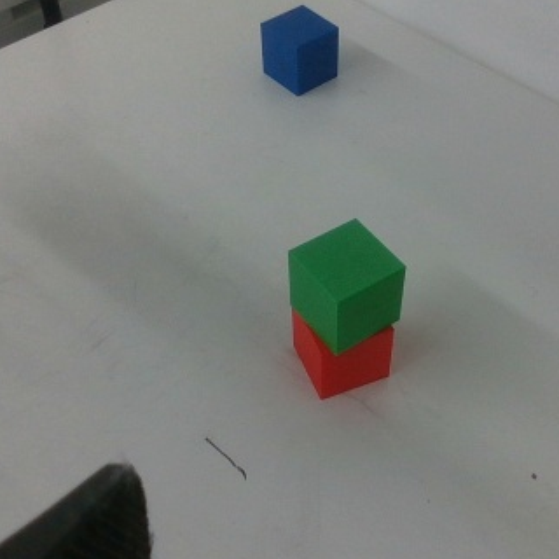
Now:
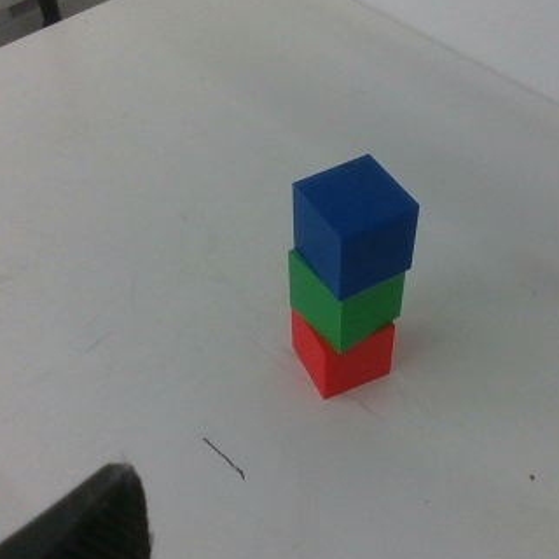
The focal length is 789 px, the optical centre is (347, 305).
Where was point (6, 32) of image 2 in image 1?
[7, 33]
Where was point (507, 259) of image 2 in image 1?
[508, 259]
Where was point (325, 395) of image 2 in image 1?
[323, 396]
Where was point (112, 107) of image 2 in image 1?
[114, 108]
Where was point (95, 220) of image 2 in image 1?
[96, 221]
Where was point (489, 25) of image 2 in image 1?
[490, 25]
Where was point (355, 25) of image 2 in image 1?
[356, 25]
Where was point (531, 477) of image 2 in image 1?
[532, 477]
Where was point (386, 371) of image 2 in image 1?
[386, 373]
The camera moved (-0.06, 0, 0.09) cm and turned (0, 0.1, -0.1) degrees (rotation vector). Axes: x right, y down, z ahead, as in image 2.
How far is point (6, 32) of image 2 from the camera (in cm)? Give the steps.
Match in image 1: (7, 33)
Lens distortion: small
Without the rotation = (7, 33) rotated by (0, -0.1, 0.1) degrees = (6, 32)
Disparity in x = 6 - 6 = 0 px, too small to triangulate
Depth by eye ≈ 82.9 cm
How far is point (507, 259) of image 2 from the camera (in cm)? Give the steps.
Match in image 1: (508, 259)
Lens distortion: small
Without the rotation = (508, 259) rotated by (0, -0.1, 0.1) degrees = (507, 259)
Disparity in x = 507 - 507 = 0 px, too small to triangulate
Depth by eye ≈ 60.4 cm
